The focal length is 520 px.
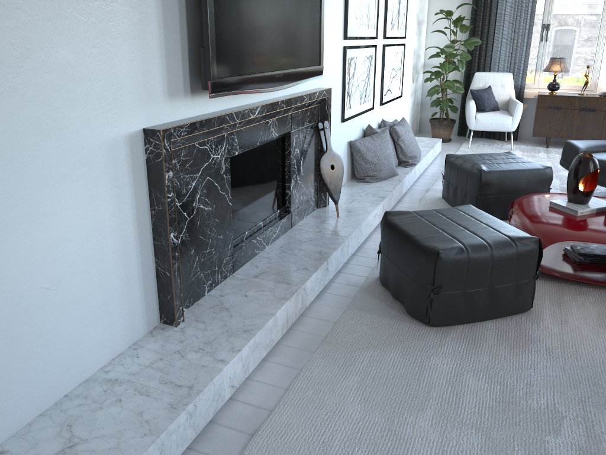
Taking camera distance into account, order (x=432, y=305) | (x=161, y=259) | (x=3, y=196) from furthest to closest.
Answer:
(x=432, y=305), (x=161, y=259), (x=3, y=196)

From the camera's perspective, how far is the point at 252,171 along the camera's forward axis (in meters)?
2.63

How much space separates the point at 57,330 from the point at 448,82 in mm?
5291

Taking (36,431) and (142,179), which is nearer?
(36,431)

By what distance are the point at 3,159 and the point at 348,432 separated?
1.30 metres

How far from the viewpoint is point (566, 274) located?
2803mm

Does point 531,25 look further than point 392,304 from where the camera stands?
Yes

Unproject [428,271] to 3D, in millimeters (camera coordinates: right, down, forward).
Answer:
(540, 280, 2251)

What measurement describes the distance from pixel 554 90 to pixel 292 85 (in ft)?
14.6

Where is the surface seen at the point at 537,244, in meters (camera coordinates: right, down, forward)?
(1.05, 0.17, 2.35)

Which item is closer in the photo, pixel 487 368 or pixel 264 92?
pixel 487 368

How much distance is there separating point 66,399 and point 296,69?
1.78m

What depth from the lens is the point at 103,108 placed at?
64.5 inches

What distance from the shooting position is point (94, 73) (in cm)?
159

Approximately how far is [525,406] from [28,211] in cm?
172

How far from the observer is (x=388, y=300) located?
2555 mm

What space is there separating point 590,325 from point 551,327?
17 cm

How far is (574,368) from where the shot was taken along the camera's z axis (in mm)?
2038

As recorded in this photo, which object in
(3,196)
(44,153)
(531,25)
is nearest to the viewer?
(3,196)

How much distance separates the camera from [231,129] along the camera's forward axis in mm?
2277

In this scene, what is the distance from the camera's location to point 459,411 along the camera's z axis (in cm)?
181

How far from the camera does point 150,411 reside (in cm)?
157

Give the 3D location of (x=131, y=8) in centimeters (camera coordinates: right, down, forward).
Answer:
(-56, -64, 170)
